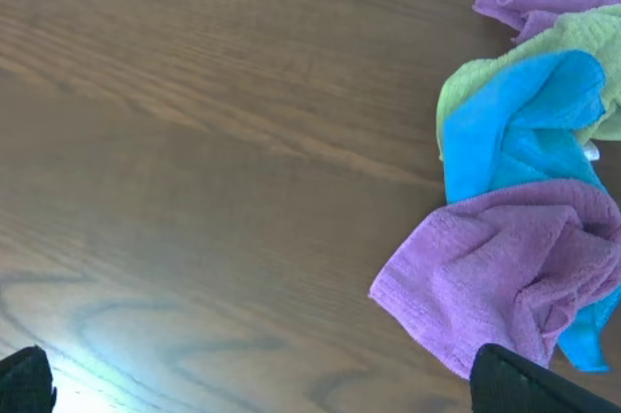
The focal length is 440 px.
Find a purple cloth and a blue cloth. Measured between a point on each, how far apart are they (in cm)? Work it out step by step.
Purple cloth: at (514, 256), depth ≈ 34.8 cm
Blue cloth: at (510, 144), depth ≈ 38.3 cm
Offset across the image ≈ 9.8 cm
Depth offset = 38.3 − 34.8 = 3.5 cm
Straight-line distance = √(offset across the image² + depth offset²) = √(9.8² + 3.5²) = 10.4 cm
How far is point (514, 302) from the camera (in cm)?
35.3
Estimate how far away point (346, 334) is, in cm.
39.8
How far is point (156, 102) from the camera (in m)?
0.464
